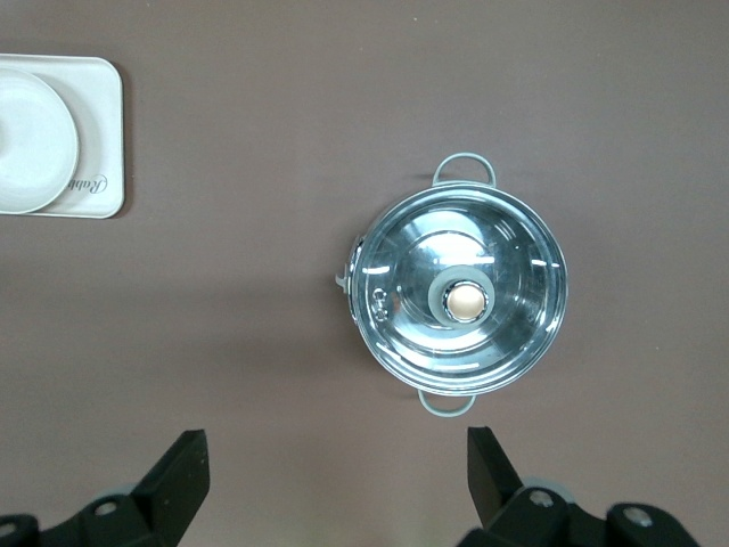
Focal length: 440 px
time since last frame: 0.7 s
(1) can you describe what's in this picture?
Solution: a pot with a glass lid sits on a plain brownish-grey surface, with a white dish on a white tray at the left edge and black gripper fingers at the bottom.
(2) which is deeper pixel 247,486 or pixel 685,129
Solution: Pixel 247,486
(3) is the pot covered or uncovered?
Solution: covered with a lid
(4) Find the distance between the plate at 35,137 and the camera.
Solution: ~0.626m
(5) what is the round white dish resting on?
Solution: it's on a white tray with rounded corners.
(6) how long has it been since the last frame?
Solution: it's been 0.7 s since the last frame.
